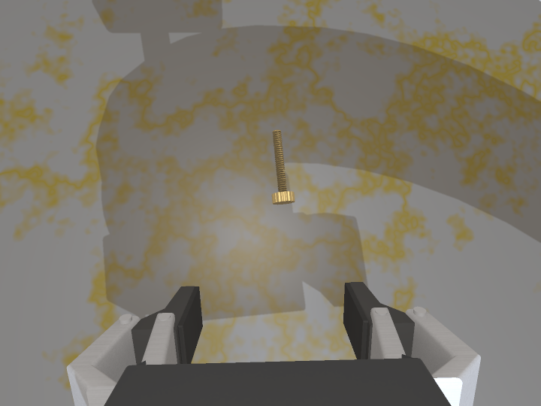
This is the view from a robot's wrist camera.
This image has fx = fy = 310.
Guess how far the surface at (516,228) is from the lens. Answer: 17.8 cm
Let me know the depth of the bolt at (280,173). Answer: 16.5 cm
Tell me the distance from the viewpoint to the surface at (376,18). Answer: 19.2 cm
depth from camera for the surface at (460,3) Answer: 19.9 cm
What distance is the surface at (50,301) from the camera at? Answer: 15.4 cm
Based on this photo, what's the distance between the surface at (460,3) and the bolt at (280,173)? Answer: 16.4 cm
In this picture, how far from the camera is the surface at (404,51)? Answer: 19.0 cm
